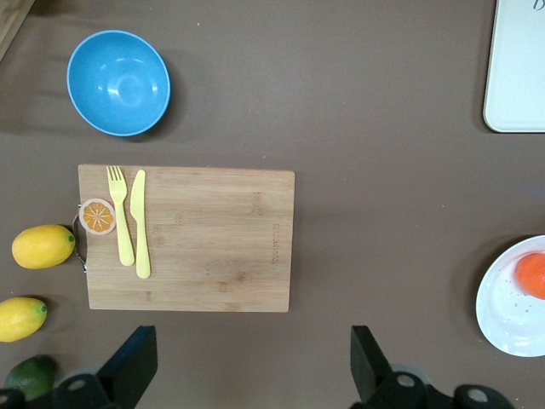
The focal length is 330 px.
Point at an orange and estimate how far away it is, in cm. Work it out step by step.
Location: (97, 213)
Opposite edges: (78, 216), (114, 216)
Span in the image = 114 - 78 = 36 px
Physical span ≈ 5.4 cm
Distance = focal length × physical span / span in the image = 330 × 5.4 / 36 = 49.5 cm
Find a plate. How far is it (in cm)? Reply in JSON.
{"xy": [509, 314], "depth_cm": 58.8}
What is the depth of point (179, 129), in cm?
50.2
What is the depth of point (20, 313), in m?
0.491
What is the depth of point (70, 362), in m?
0.564
